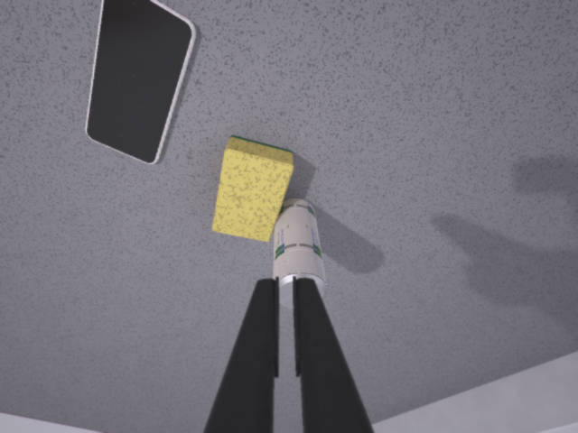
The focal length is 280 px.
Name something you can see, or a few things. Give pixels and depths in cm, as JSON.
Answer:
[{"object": "can", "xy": [297, 249], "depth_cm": 27.6}, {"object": "sponge", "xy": [251, 188], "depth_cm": 29.9}, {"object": "phone", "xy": [137, 75], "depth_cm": 26.0}]

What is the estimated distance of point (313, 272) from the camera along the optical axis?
25.5 centimetres

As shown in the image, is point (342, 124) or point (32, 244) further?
point (32, 244)

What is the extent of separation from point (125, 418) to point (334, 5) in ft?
3.50

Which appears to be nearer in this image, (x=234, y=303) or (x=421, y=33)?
(x=421, y=33)

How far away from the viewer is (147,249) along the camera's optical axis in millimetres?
403

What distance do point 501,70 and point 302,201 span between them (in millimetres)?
242

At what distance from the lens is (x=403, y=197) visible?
359 mm

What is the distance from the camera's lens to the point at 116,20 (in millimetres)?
235

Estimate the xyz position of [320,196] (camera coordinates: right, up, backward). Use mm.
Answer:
(40, 26, -355)

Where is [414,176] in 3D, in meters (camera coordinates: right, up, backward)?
(0.156, 0.050, -0.341)

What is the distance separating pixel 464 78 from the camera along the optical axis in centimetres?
27.6

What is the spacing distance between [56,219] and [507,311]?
0.76 metres

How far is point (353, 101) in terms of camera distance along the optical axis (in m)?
0.29

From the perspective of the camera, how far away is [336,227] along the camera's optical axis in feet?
1.27

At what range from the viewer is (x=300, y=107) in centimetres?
28.9

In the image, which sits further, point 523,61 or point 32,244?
point 32,244

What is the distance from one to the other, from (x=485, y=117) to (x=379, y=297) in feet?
1.03
